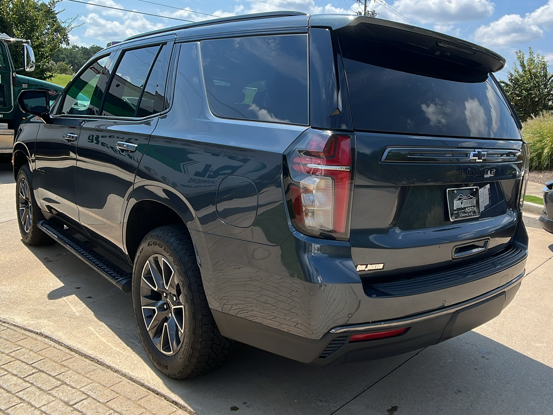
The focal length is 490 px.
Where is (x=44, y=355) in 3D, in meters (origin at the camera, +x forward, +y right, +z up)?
(3.08, -1.41, -0.90)

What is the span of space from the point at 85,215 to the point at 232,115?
185cm

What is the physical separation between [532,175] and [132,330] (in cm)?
1183

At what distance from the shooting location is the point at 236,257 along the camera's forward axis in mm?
2305

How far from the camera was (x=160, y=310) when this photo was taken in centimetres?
288

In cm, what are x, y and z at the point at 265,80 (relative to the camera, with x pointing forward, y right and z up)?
(241, -5, 63)

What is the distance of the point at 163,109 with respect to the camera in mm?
2937

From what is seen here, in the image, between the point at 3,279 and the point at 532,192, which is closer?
the point at 3,279

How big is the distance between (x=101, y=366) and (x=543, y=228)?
17.9 feet

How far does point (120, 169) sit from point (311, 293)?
169cm

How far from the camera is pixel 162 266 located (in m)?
2.81

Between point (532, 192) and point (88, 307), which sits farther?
point (532, 192)

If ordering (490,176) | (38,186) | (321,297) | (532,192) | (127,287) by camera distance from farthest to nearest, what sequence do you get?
(532,192) > (38,186) > (127,287) > (490,176) > (321,297)

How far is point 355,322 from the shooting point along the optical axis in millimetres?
2089

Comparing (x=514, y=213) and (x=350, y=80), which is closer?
(x=350, y=80)

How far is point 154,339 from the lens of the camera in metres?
2.94

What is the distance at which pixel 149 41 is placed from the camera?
131 inches

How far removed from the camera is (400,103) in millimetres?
2306

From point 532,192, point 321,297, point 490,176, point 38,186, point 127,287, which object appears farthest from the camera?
point 532,192

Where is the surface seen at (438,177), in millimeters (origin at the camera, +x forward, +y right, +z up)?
(2313, 780, 145)

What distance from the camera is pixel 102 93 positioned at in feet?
12.2

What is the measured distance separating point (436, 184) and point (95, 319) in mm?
2648

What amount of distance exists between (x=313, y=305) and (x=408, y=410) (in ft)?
3.53
